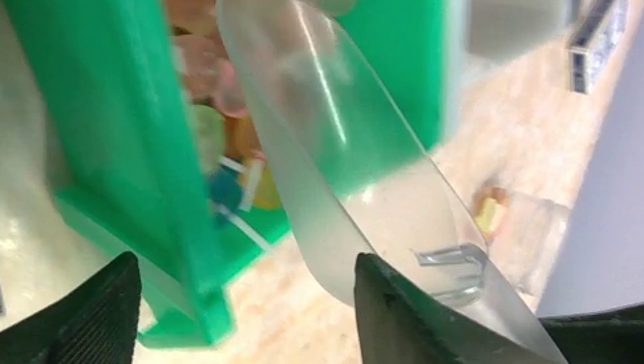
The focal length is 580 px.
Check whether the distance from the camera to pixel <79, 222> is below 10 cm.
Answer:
Nope.
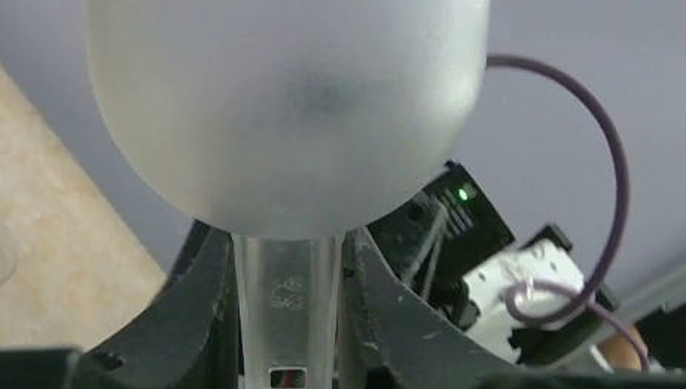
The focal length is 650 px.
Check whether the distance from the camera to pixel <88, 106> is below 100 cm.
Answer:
Yep.
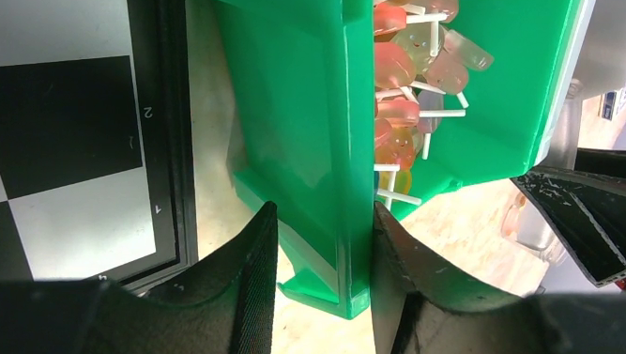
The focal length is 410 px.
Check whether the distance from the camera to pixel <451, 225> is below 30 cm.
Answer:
Nope.
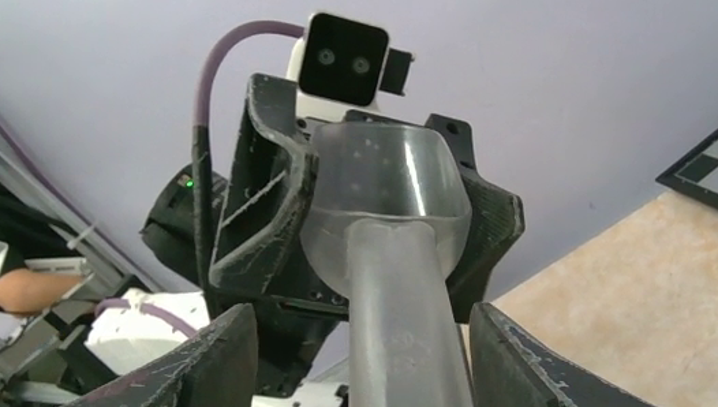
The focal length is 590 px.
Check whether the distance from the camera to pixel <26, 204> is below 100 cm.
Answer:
Yep.
